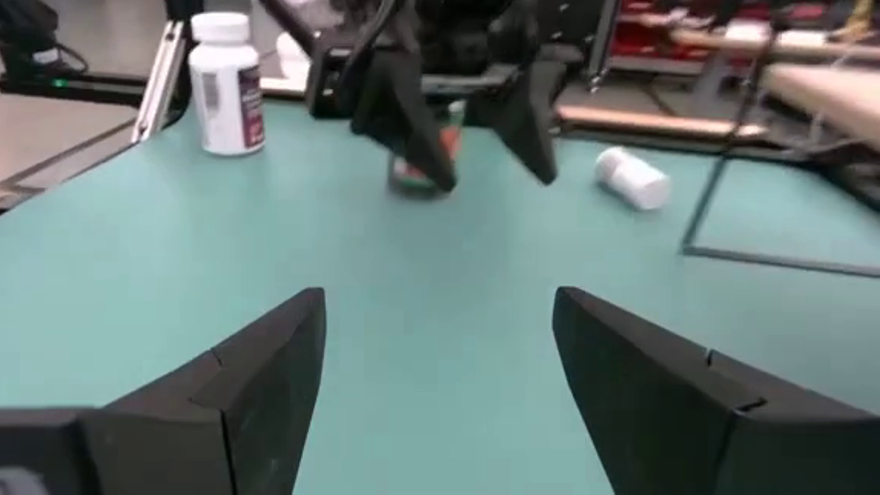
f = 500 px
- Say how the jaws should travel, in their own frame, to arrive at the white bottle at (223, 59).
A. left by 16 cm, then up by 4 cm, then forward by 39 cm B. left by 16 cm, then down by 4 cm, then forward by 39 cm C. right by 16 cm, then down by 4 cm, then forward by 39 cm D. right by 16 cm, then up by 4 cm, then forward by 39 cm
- A. left by 16 cm, then up by 4 cm, then forward by 39 cm
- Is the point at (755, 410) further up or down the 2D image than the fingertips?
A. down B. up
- A. down
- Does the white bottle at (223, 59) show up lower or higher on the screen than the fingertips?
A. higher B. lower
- A. higher
